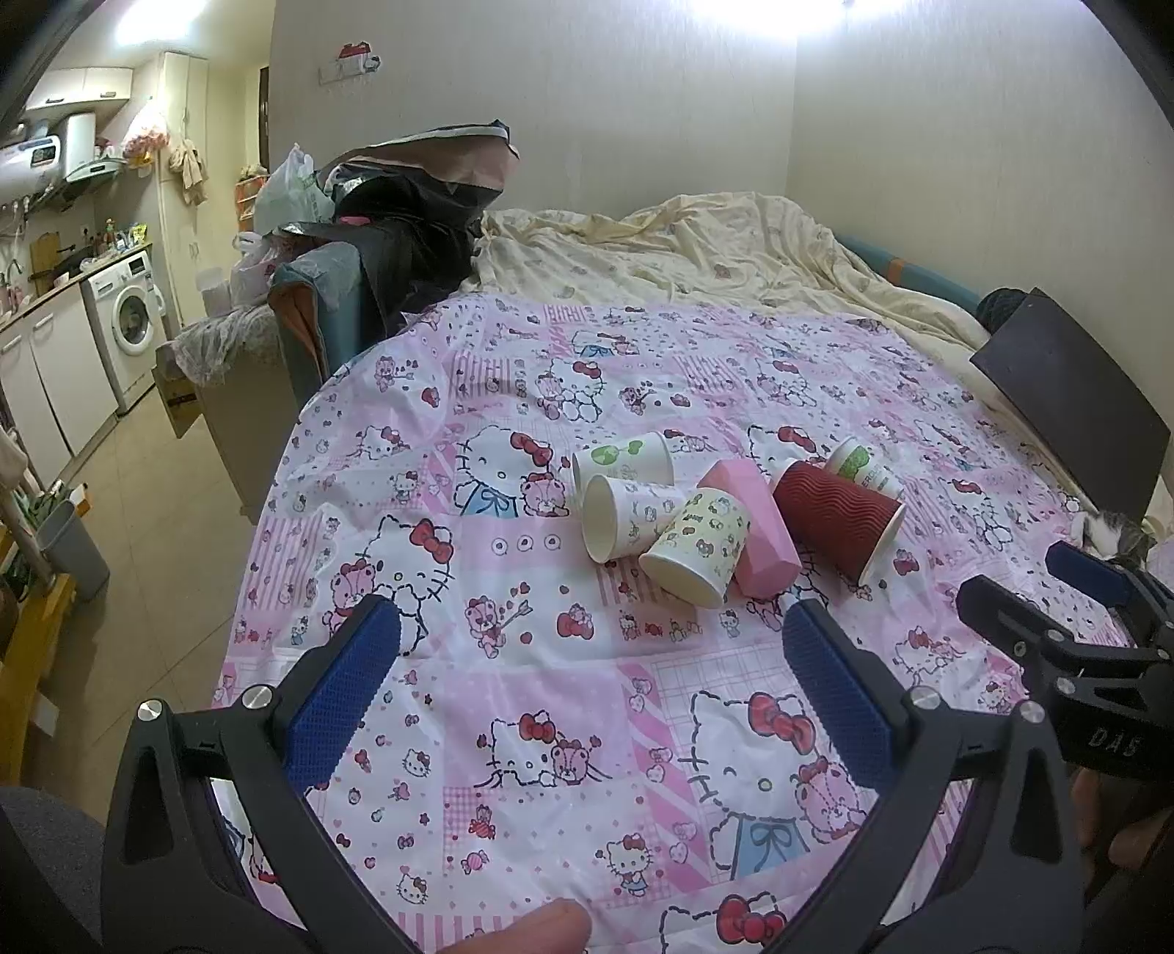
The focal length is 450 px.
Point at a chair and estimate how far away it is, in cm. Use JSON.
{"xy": [353, 294], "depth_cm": 52.7}
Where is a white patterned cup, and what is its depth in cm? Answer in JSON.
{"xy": [624, 514], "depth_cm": 33.4}
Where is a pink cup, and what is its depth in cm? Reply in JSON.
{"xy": [767, 541], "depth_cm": 33.3}
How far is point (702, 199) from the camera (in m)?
1.365
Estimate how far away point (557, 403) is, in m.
0.562
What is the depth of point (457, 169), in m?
0.969
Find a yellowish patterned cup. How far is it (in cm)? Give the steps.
Position in the image: (701, 547)
Edge pixels: (670, 593), (743, 507)
Span in pixels = √((743 − 670)² + (593 − 507)²) = 113 px
Physical span ≈ 8.2 cm
Distance from the camera = focal length × physical span / span in pixels = 450 × 8.2 / 113 = 32.7 cm
